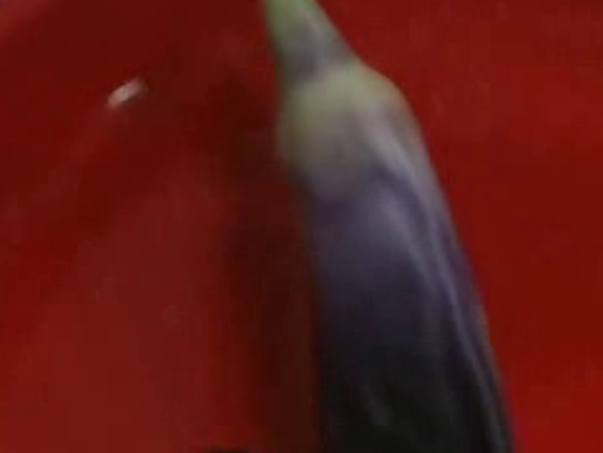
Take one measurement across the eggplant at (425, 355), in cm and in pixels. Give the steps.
Real span ≈ 2.9 cm
Endpoints: (318, 382), (489, 340)
Span in the image = √((489 − 318)² + (382 − 340)²) = 176 px
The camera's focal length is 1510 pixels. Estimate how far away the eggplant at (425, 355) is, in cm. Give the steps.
Depth = focal length × real span ÷ span in the image = 1510 × 2.9 ÷ 176 = 24.9 cm
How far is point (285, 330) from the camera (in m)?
0.27
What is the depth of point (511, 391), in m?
0.27
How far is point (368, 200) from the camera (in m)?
0.25
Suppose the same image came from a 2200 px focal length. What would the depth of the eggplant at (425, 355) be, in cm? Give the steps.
Depth = focal length × real span ÷ span in the image = 2200 × 2.9 ÷ 176 = 36.2 cm
